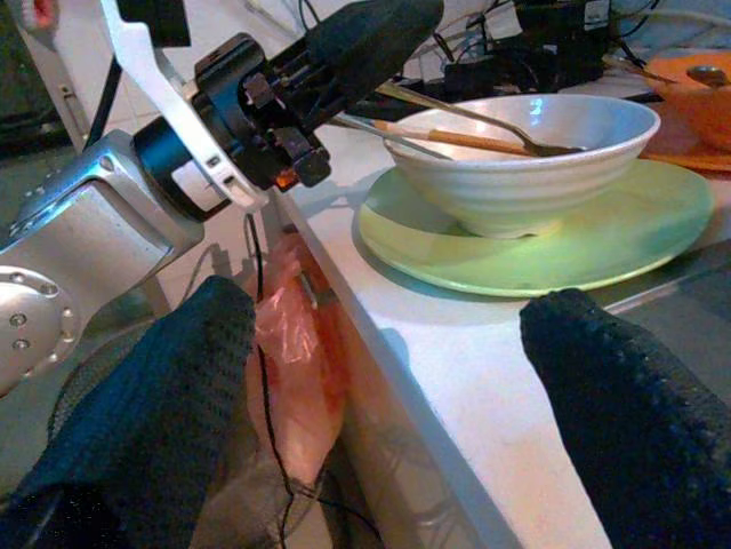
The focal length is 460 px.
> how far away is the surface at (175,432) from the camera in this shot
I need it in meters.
Roughly 0.066 meters
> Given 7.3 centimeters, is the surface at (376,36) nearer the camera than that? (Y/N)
N
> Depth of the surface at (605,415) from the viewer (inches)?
Roughly 2.9 inches
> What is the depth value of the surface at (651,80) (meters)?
Roughly 0.360 meters
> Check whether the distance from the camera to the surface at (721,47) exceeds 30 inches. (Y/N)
N
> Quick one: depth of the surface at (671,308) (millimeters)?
Roughly 216 millimeters
